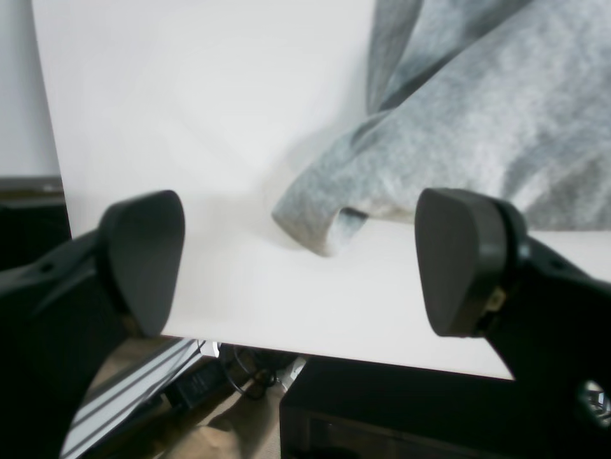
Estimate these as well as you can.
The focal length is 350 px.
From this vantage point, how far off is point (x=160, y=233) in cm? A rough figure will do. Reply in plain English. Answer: Estimated at 10 cm.
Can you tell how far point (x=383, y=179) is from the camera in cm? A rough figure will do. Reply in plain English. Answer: 16 cm from the camera.
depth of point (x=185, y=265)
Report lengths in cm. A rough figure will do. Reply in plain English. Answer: Roughly 27 cm.
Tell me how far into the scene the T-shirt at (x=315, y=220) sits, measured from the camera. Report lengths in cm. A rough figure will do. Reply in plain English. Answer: Around 18 cm.
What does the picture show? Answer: A robot gripper's black fingers are over a white table with a crumpled grey garment on it.
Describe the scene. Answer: A grey piece of fabric, which looks like a garment, lies on a white tabletop and runs out of view at the upper right. Two black gripper fingers reach in from the left and right edges. Below the table's edge there are dark boxy objects, some cables and part of the floor.
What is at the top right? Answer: Grey fabric, likely a garment
